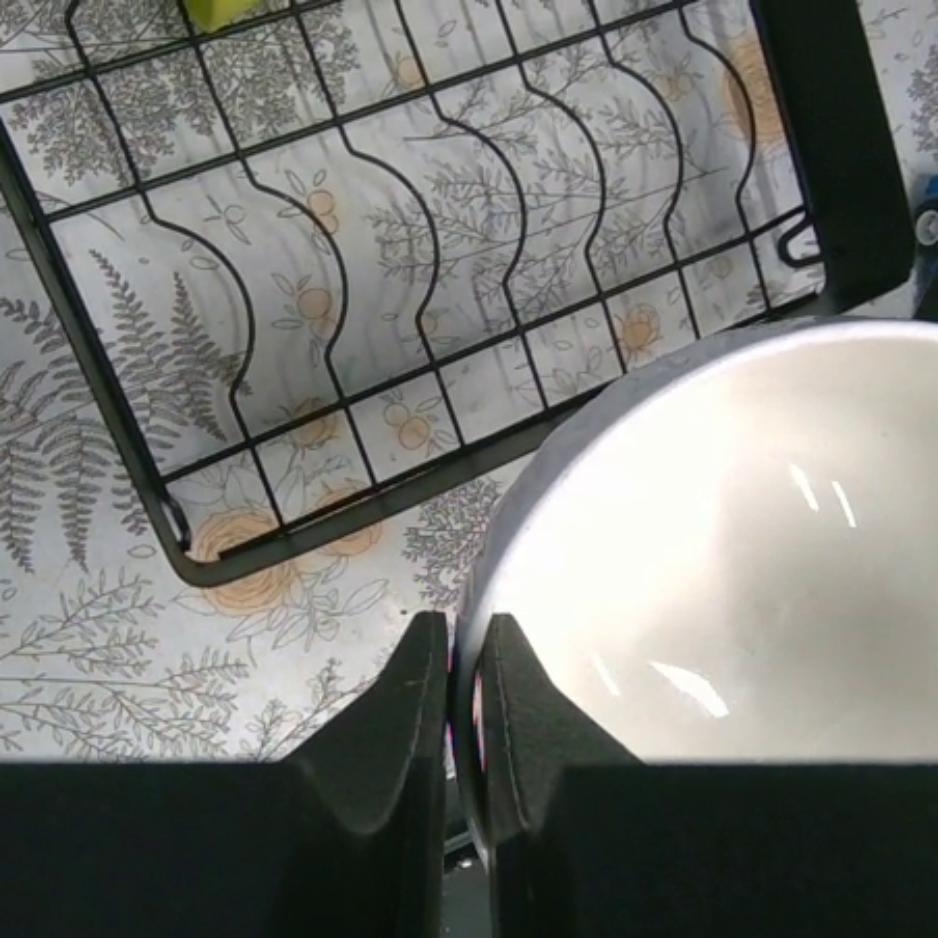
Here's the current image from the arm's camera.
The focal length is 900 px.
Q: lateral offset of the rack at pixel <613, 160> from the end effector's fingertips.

5.3 centimetres right.

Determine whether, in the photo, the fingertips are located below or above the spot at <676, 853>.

The fingertips appear above the spot at <676, 853> in the photo.

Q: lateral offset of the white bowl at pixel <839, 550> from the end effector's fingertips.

7.4 centimetres right.

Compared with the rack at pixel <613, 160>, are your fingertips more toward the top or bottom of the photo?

The fingertips are nearer the bottom of the photo than the rack at pixel <613, 160>.

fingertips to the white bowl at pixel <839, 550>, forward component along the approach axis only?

About 2.8 centimetres.

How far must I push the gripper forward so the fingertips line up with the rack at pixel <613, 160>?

It's 25.7 centimetres.

